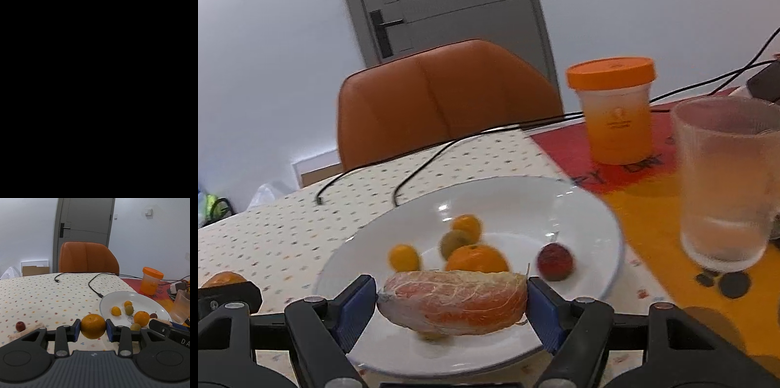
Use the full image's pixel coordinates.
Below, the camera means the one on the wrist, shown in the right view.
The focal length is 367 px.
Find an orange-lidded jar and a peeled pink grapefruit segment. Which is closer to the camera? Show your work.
Orange-lidded jar: pixel (614, 107), depth ≈ 33.9 cm
Peeled pink grapefruit segment: pixel (453, 301), depth ≈ 12.0 cm
Comparison: 12.0 < 33.9
Closer: peeled pink grapefruit segment
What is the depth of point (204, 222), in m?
1.61
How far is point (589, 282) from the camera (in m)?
0.19
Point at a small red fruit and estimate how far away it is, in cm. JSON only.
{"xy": [554, 260], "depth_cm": 22.1}
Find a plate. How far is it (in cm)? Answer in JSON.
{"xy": [578, 215], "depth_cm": 24.8}
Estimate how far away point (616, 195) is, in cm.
31.8
